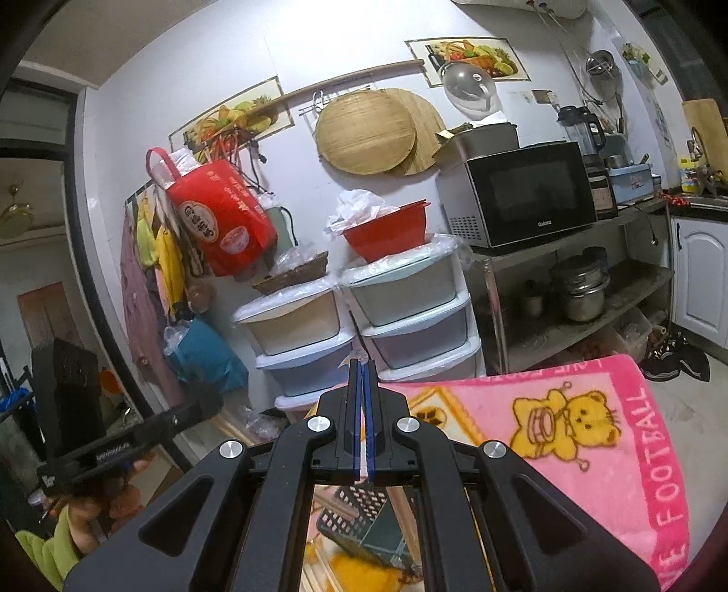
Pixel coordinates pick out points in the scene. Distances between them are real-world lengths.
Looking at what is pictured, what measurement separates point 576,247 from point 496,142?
0.780m

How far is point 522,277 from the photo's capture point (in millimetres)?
1065

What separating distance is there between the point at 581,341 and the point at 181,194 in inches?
59.00

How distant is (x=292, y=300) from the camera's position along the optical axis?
2.522 feet

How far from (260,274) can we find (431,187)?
2.491 feet

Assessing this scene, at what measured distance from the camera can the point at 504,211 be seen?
0.678m

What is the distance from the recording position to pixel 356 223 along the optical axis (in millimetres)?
822

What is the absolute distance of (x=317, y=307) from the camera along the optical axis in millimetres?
810

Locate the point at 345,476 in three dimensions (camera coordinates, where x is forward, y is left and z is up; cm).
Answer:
(6.1, 0.4, -4.5)

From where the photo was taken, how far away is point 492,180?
0.659 metres

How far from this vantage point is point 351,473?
6.0 centimetres

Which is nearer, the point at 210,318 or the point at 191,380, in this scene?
the point at 191,380

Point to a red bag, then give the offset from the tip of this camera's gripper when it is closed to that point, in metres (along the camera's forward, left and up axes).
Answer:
(219, 214), offset (0.660, 0.459, 0.310)

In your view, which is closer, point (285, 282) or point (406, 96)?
point (285, 282)

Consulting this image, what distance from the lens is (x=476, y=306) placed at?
3.523 feet

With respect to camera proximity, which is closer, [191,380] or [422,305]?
[422,305]

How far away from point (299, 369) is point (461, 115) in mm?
1178

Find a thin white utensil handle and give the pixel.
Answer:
(364,456)

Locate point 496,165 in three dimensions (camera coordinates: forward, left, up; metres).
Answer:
(0.641, -0.373, 0.371)
